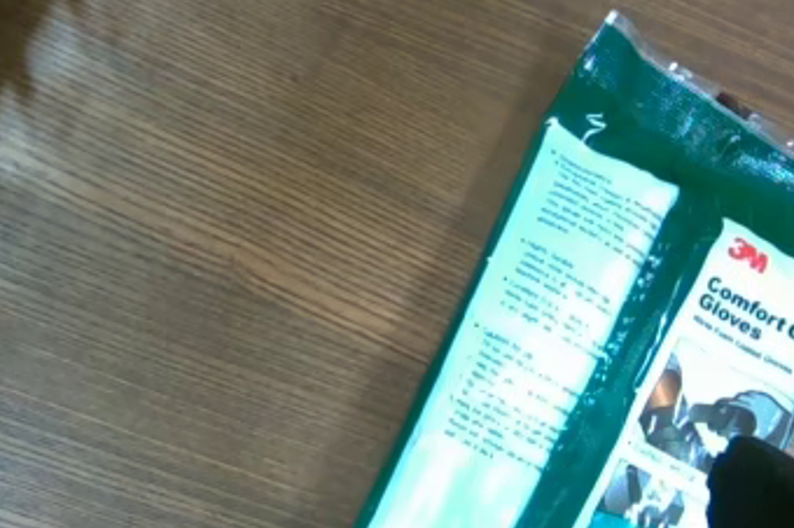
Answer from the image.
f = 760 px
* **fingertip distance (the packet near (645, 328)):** 20.5 centimetres
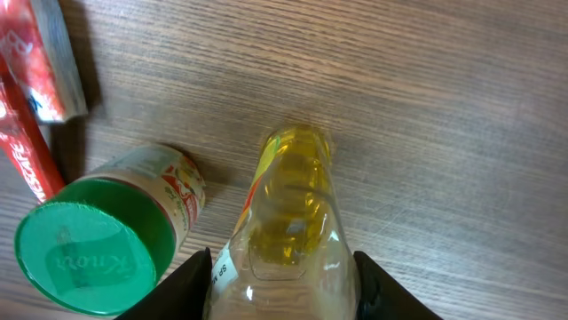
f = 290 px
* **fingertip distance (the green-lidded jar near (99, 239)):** 8.6 centimetres
